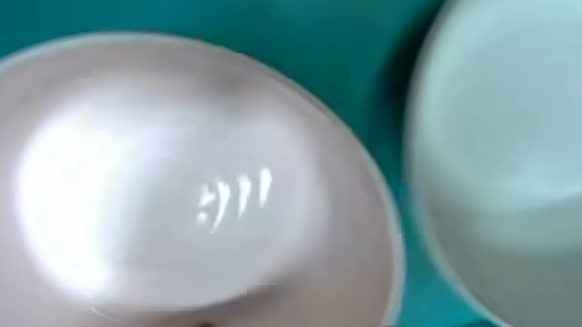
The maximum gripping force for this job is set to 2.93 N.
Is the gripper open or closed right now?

I can't tell, because no gripper fingers are clearly visible in the photo.

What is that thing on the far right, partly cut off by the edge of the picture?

It is a pale, rounded dish that looks like a bowl.

distance from camera to the spot at (336, 197)? Use mm. Roughly is fine. Number only.

147

Under 400 mm from the camera, the small dish at (139, 244)? Yes or no?

Yes

What's the camera's distance to the spot at (431, 165)? Use mm. Roughly is fine. Number only.

169

How far is the spot at (487, 240) from me, looking through this camera? Use mm. Roughly is fine. Number only.

170

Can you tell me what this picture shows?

It is a blurry close-up of two pale, shiny, rounded dishes that look like bowls on a teal surface.

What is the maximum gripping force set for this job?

2.93 N

